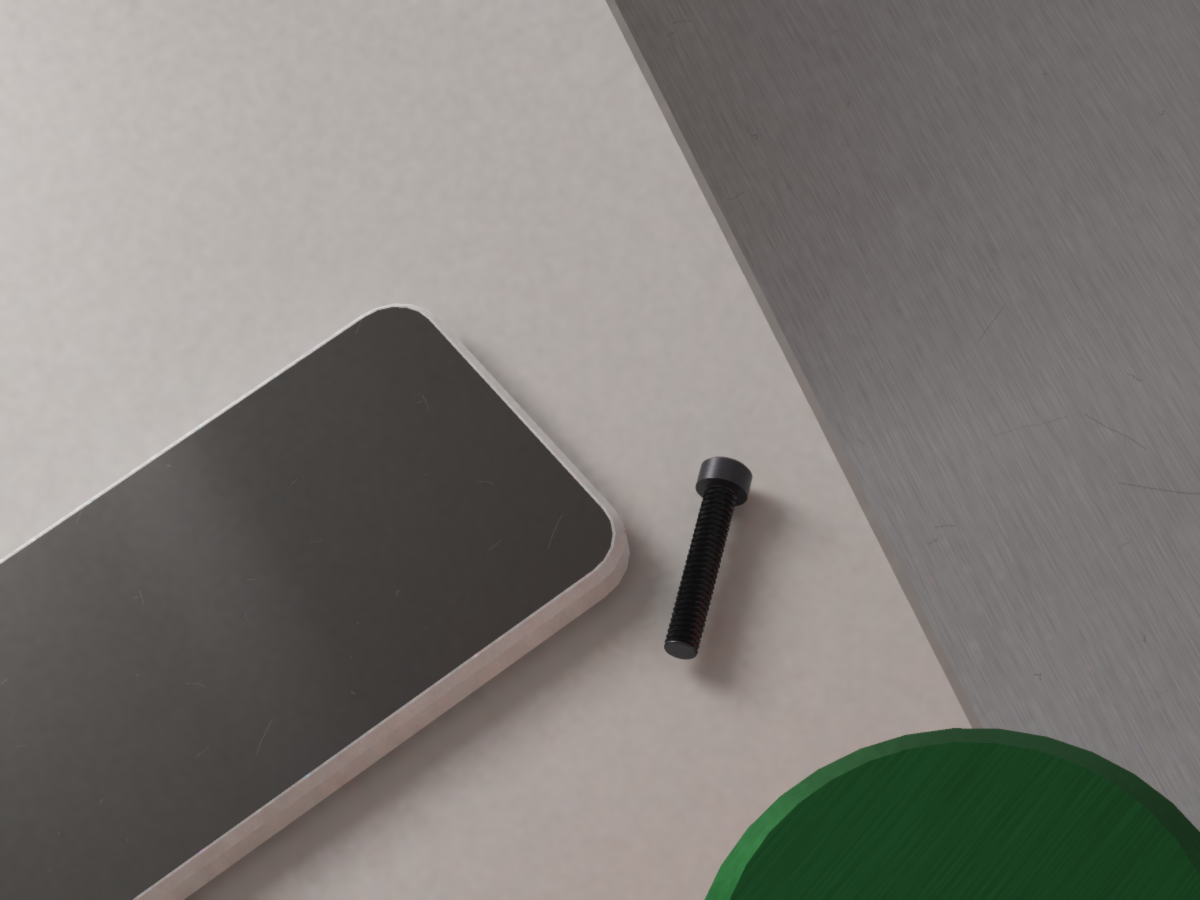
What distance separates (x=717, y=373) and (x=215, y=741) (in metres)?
0.113

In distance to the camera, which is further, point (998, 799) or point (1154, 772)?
point (1154, 772)

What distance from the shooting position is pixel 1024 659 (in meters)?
1.556

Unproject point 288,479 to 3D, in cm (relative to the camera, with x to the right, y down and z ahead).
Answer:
(-5.5, 0.5, 53.5)

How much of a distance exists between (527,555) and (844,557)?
0.179 feet

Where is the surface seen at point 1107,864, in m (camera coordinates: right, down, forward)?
(0.059, 0.048, 0.348)

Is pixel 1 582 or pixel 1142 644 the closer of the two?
pixel 1 582

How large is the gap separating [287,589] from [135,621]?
0.027 meters

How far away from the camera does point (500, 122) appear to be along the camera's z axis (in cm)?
58.4

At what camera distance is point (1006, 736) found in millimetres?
361

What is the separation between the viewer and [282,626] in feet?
1.702

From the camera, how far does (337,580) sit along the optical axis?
522 millimetres

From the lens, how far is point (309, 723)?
0.507 metres

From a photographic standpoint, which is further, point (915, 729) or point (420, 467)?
point (420, 467)

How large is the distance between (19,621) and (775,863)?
0.213 m

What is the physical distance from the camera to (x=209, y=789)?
0.503m

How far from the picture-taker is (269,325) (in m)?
0.565

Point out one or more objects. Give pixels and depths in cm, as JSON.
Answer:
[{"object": "bolt", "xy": [706, 551], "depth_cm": 51.4}]
